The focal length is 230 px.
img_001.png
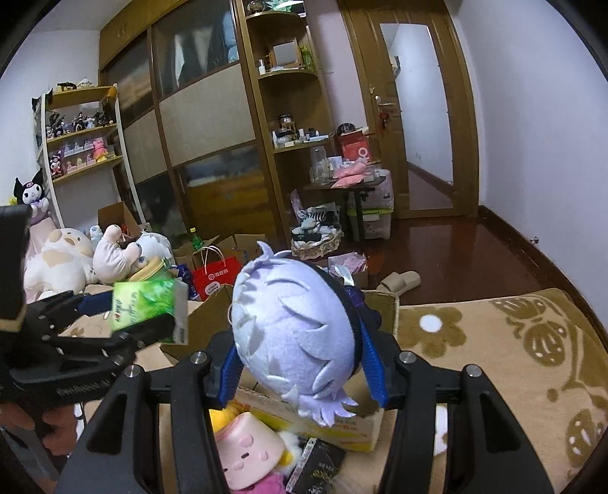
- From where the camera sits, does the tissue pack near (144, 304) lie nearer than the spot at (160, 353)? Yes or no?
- yes
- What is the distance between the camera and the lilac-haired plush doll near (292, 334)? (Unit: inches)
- 2.9 inches
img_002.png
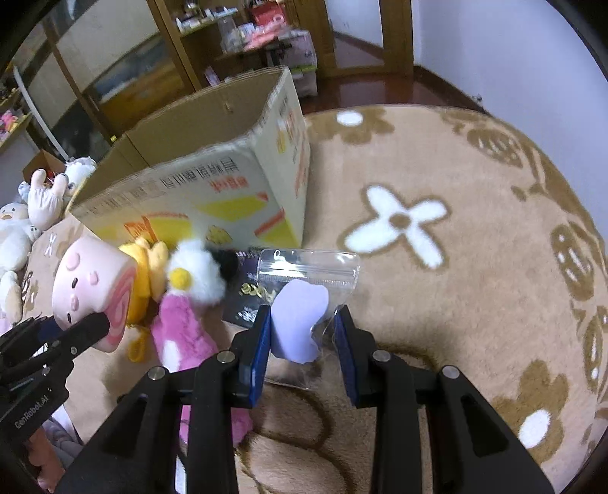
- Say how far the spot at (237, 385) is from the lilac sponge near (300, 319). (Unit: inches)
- 1.9 inches
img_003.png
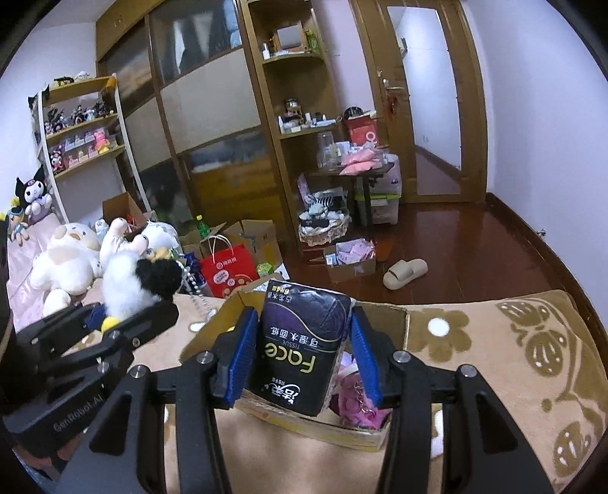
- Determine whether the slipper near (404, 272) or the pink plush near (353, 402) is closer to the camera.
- the pink plush
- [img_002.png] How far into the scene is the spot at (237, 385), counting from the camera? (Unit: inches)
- 2.7 inches
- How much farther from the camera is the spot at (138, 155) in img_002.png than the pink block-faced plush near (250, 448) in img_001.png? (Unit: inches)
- 4.6 inches
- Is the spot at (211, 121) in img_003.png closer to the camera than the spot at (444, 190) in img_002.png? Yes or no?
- no
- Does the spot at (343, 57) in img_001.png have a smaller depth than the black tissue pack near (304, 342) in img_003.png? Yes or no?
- no
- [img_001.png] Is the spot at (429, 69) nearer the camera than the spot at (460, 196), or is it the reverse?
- the spot at (429, 69)
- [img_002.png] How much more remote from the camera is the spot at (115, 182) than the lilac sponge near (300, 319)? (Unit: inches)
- 4.6 inches
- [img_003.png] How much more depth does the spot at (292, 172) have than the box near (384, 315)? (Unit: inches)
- 39.9 inches
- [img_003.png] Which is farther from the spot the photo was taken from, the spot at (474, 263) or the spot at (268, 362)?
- the spot at (474, 263)
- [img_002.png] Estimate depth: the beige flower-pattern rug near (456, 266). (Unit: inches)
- 6.2 inches
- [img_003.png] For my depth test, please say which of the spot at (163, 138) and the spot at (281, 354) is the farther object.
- the spot at (163, 138)
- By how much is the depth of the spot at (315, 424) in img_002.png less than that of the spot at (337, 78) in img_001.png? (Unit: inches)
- 48.9 inches
